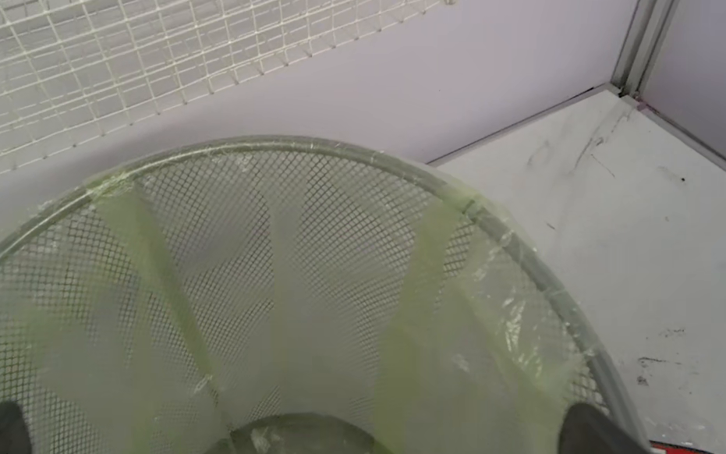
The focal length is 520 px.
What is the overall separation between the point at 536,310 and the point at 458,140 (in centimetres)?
48.0

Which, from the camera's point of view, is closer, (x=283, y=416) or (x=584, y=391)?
(x=584, y=391)

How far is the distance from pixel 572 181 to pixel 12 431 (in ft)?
2.02

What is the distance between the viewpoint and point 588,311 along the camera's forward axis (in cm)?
53.3

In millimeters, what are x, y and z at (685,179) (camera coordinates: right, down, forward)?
(348, -56, 626)

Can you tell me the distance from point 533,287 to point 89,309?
0.22 meters

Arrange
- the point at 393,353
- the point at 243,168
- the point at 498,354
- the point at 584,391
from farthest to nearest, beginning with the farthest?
1. the point at 393,353
2. the point at 243,168
3. the point at 498,354
4. the point at 584,391

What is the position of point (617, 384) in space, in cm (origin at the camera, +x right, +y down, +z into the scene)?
(8.0, 4.4, 19.1)

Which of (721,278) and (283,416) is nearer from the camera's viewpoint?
(283,416)

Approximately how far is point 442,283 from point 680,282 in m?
0.39

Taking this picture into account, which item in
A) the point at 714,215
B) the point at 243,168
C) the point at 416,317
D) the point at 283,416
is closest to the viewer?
the point at 243,168

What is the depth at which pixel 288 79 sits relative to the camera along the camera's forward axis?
1.553 feet

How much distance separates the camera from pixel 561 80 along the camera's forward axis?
696mm

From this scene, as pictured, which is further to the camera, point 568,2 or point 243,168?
point 568,2

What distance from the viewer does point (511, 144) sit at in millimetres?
658

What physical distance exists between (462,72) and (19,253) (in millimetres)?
482

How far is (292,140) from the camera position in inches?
10.36

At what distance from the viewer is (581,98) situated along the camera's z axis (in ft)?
2.42

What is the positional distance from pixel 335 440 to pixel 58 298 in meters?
0.27

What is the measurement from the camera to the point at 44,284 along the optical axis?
24.3 centimetres

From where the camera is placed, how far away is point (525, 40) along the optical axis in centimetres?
60.6

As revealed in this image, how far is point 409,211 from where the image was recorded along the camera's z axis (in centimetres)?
25.5

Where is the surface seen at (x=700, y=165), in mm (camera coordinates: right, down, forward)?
(373, -72, 639)
